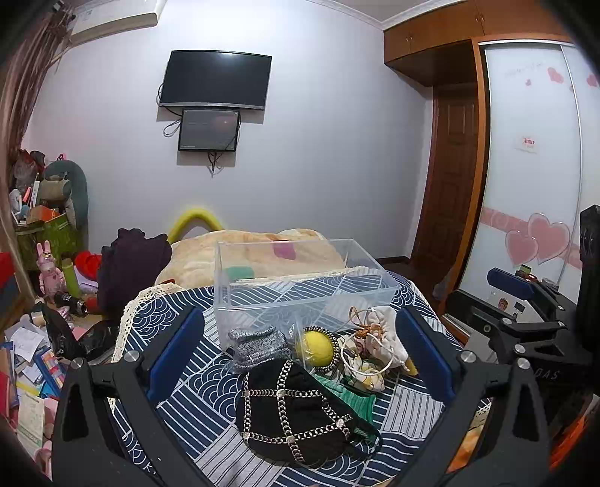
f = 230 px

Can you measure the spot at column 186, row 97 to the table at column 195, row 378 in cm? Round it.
158 centimetres

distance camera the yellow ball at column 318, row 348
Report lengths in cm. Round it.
25 centimetres

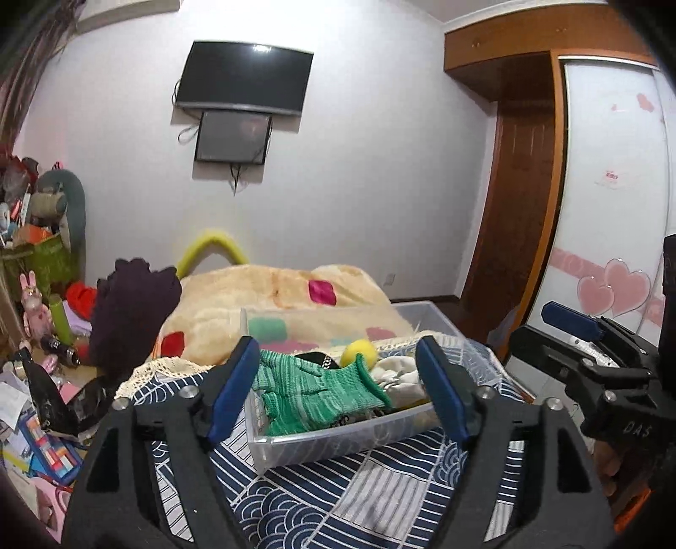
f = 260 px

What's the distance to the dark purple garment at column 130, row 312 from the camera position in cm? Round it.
51 centimetres

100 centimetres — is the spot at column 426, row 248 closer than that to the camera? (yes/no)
no

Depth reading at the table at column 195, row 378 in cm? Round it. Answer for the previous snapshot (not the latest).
22 centimetres

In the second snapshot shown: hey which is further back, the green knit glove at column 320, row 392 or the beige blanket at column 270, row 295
the beige blanket

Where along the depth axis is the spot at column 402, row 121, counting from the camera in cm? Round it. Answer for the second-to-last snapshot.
186 centimetres

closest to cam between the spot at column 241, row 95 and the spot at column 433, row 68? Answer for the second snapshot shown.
the spot at column 241, row 95

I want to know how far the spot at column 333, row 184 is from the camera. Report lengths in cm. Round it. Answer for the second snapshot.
157 centimetres

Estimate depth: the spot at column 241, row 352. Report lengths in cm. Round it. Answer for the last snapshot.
10 centimetres

